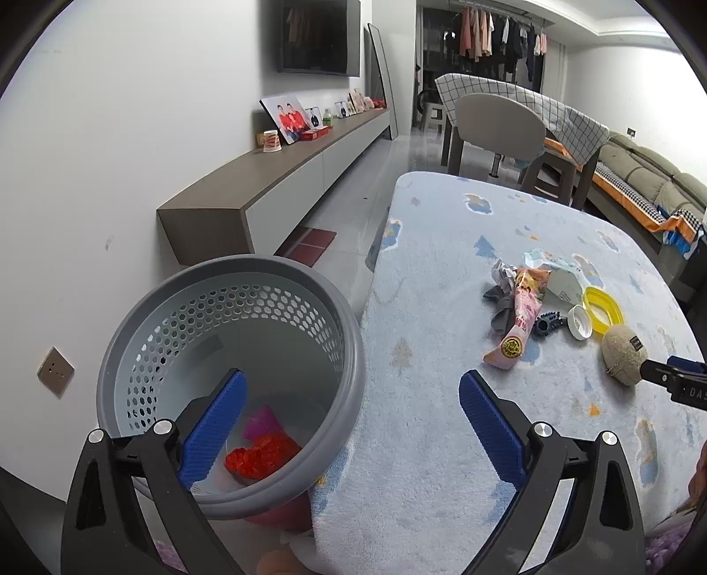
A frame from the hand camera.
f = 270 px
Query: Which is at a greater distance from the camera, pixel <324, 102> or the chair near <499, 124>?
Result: Pixel <324, 102>.
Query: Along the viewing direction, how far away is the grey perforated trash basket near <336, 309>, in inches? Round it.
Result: 9 in.
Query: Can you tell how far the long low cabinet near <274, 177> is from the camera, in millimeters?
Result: 682 mm.
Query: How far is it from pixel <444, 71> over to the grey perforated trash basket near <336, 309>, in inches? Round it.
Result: 198 in.
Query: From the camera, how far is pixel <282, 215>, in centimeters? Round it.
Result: 75 cm.
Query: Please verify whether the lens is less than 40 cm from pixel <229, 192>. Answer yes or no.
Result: No.
